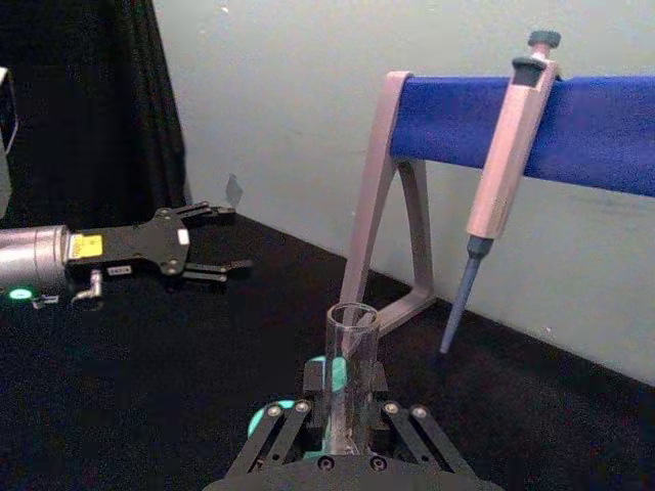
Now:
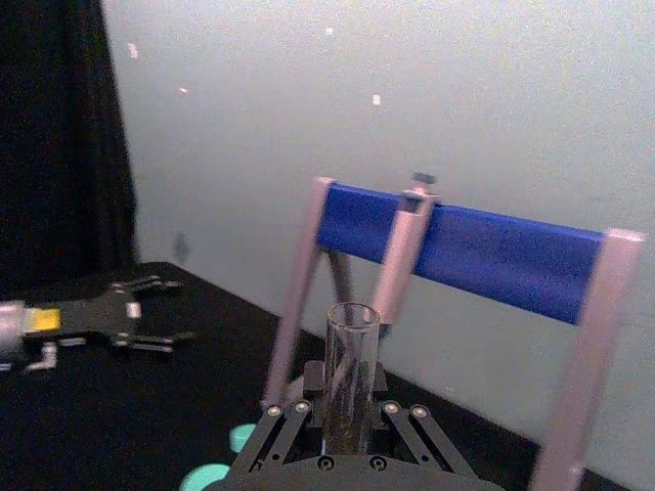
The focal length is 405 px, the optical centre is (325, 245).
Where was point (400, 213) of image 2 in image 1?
[512, 88]
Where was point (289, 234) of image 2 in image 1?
[349, 162]
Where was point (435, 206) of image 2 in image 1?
[556, 79]
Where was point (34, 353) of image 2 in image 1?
[79, 282]
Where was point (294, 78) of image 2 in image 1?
out of view
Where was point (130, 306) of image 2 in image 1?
[180, 232]
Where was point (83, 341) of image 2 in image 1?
[130, 269]
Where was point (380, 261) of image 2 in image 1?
[476, 162]
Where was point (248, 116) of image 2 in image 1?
[298, 26]
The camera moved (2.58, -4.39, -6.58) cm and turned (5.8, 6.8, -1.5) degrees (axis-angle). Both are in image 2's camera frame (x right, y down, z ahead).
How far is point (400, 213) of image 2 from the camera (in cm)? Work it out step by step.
Match in image 1: (512, 88)
Lens distortion: small
Without the rotation = (512, 88) rotated by (-5.8, -6.8, 1.5) degrees = (455, 143)
Shift in y = 143 - 213 = -70 px
Pixels from centre = 143 - 245 = -102 px
Depth = (focal length · move down - pixels from centre · move ahead) / shift = (405 · (-4.39) - (-102) · (-6.58)) / (-70) = (-1777.95 - 671.16) / (-70) = -2449.11 / (-70) = 35.0 cm
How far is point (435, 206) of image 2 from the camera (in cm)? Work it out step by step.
Match in image 1: (556, 79)
Lens distortion: small
Without the rotation = (556, 79) rotated by (-5.8, -6.8, 1.5) degrees = (493, 138)
Shift in y = 138 - 206 = -68 px
Pixels from centre = 138 - 245 = -107 px
Depth = (focal length · move down - pixels from centre · move ahead) / shift = (405 · (-4.39) - (-107) · (-6.58)) / (-68) = (-1777.95 - 704.06) / (-68) = -2482.01 / (-68) = 36.5 cm
